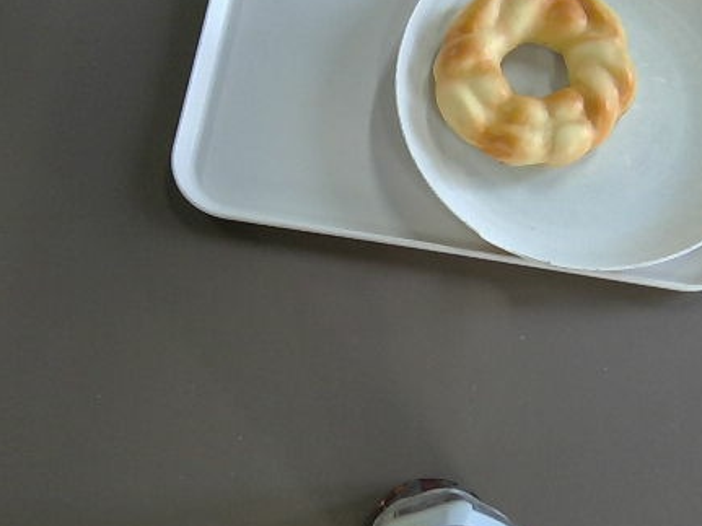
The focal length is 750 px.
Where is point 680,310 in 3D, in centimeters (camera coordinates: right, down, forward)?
(17.0, 2.4, 38.6)

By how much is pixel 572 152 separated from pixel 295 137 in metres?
0.149

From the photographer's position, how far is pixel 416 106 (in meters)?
0.409

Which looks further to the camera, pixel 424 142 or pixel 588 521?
pixel 424 142

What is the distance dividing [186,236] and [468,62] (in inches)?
6.91

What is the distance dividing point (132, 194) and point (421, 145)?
160 mm

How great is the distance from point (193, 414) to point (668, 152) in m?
0.286

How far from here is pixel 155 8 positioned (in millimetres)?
446

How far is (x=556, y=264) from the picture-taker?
37.1 centimetres

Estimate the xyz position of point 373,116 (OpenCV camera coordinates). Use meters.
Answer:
(0.013, -0.081, 0.421)

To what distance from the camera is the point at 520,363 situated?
1.260 ft

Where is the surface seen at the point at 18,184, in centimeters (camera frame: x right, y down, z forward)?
(-18.5, -4.3, 42.4)

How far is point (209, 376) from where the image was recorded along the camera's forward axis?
0.392 metres

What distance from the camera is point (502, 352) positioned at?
38.6 cm

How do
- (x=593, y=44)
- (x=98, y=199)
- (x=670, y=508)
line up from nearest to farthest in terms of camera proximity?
(x=670, y=508)
(x=593, y=44)
(x=98, y=199)

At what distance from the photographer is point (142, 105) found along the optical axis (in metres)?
0.431

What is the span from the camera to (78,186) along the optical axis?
422mm

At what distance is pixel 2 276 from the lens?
41.2 centimetres

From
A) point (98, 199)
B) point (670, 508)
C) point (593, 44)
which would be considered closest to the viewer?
point (670, 508)

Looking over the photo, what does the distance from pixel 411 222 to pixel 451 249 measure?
28 mm

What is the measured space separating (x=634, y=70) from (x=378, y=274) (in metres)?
0.169

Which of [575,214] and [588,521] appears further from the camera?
[575,214]

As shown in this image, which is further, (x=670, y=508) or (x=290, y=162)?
(x=290, y=162)
